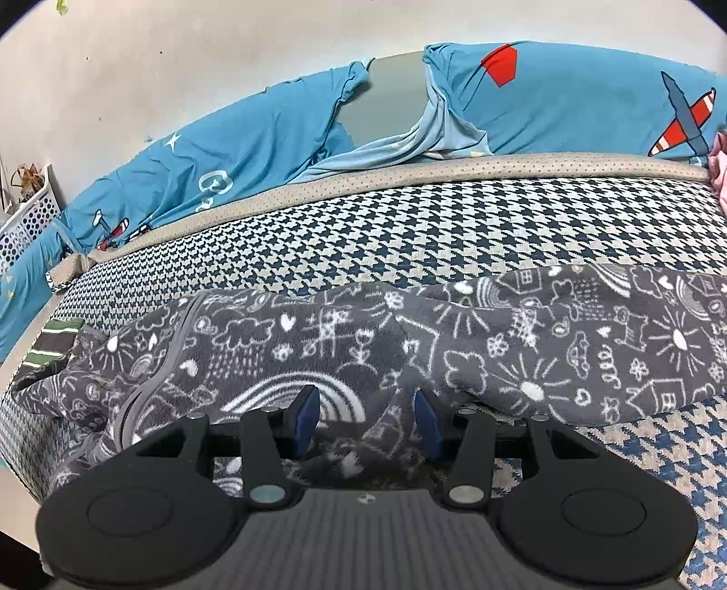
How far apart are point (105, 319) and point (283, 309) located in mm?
443

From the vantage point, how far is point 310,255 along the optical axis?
1.201ft

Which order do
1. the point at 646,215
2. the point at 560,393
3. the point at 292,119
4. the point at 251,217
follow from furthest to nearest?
the point at 251,217
the point at 292,119
the point at 646,215
the point at 560,393

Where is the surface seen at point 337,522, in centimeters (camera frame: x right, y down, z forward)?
(-0.5, 3.5, 5.0)

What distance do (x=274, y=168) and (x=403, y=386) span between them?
1.370 ft

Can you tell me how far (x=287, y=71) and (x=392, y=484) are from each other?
1.888 feet

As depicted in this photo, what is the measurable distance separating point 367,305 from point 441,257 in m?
0.123

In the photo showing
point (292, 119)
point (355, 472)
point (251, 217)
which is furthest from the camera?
point (251, 217)

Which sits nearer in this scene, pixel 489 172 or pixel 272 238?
pixel 489 172

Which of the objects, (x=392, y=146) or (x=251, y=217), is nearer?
(x=392, y=146)

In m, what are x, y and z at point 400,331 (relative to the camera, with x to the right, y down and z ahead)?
(0.020, 0.010, 0.199)

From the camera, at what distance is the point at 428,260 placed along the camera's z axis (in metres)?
0.305

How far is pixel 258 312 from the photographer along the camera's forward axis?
222 millimetres

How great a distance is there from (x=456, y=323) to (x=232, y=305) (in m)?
0.153

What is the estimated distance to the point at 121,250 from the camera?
59.6 cm

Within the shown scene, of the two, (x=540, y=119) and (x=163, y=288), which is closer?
(x=540, y=119)

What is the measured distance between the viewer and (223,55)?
416 millimetres

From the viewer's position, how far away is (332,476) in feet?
0.497

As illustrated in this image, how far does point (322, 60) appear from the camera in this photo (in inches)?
16.35

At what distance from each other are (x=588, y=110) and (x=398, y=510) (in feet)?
1.603

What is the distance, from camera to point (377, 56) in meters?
0.397

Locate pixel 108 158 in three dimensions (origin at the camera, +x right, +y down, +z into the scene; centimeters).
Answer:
(-63.8, -39.1, 59.0)

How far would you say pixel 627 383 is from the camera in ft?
0.556
